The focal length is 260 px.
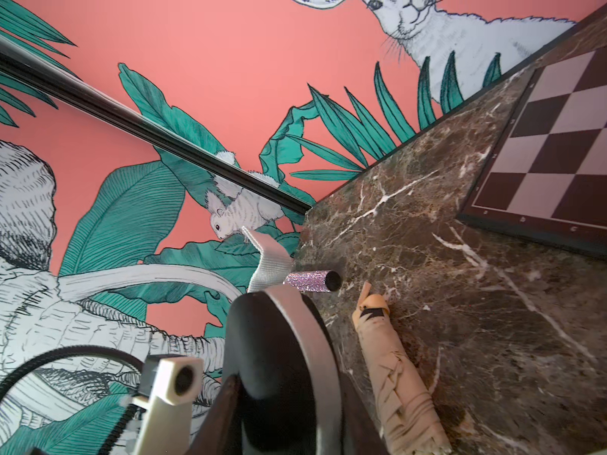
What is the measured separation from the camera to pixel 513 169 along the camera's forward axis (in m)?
0.238

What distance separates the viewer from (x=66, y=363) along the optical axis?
1.635ft

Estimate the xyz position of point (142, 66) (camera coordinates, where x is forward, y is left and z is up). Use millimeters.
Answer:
(523, 342, 316)

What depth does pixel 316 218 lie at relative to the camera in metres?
0.690

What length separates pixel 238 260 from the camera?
70.5 cm

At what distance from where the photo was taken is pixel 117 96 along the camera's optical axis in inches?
24.69

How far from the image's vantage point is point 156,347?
57.4cm

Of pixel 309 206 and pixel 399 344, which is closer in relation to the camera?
pixel 399 344

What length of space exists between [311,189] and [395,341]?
0.486m

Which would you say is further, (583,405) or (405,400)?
(405,400)

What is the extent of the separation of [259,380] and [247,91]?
0.526 meters

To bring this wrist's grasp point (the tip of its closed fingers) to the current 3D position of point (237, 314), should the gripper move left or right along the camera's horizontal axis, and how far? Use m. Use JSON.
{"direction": "left", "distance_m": 0.017}

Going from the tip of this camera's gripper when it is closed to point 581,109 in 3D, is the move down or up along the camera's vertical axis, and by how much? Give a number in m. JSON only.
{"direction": "up", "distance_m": 0.136}

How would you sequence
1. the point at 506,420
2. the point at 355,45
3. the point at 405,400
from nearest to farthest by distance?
1. the point at 506,420
2. the point at 405,400
3. the point at 355,45

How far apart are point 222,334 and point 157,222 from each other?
1.035 ft

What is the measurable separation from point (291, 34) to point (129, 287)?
0.589m

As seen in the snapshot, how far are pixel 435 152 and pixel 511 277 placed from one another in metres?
0.201

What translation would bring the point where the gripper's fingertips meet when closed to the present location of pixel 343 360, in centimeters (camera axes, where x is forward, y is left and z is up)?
(29.6, -6.5, -13.6)

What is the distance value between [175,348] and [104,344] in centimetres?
14.9

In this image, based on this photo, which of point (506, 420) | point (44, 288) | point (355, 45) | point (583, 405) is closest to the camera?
point (583, 405)

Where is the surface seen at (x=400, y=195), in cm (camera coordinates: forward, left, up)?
(41.3, -15.0, 4.6)

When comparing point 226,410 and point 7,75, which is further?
point 7,75

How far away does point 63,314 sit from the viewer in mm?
505

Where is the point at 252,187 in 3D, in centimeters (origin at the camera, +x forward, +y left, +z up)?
(75.2, 15.4, 10.9)

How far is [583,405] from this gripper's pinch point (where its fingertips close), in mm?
205

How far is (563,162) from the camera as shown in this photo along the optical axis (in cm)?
20.7

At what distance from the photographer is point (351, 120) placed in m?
0.485
